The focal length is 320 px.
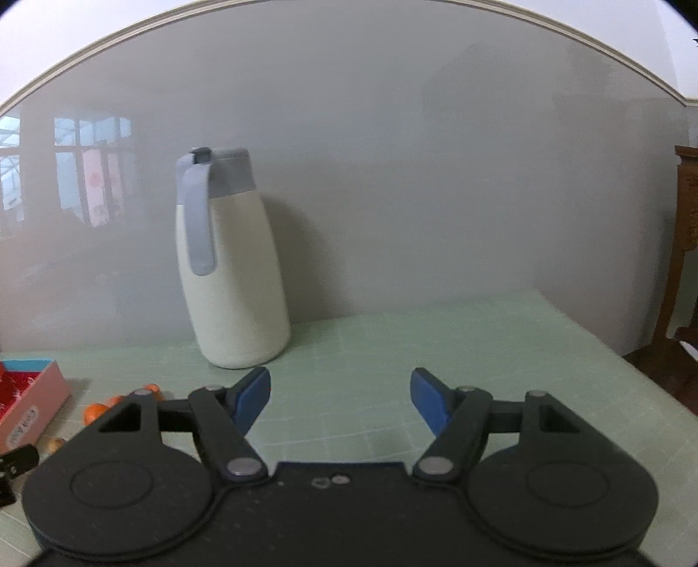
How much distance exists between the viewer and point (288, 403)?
1.057 ft

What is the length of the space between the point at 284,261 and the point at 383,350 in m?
0.197

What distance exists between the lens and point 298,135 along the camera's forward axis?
416 millimetres

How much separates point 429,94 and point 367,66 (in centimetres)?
10.1

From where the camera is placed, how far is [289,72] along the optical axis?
0.380 meters

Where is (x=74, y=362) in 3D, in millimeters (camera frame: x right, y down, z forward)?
(-453, 110, 408)

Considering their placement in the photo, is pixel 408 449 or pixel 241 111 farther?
pixel 241 111

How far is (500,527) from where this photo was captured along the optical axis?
0.038 meters

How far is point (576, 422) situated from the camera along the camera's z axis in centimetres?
6.5

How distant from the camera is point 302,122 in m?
0.410

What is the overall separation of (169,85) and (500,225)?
1.883ft

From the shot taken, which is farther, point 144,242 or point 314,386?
point 144,242

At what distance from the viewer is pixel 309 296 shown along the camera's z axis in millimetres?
499

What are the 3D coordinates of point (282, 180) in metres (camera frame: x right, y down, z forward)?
(-0.083, -0.166, 0.436)

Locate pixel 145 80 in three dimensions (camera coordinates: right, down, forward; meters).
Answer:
(-0.305, -0.337, 0.352)

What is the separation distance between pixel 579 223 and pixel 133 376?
80.4 centimetres

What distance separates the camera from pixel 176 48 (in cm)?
34.1

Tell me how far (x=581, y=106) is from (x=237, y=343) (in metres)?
0.726

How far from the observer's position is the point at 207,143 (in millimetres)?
405

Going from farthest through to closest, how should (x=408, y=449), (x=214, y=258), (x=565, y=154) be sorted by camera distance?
(x=565, y=154), (x=214, y=258), (x=408, y=449)

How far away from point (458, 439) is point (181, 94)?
1.719ft

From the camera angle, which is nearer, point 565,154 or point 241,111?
point 241,111

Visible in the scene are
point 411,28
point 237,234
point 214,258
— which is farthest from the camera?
point 411,28
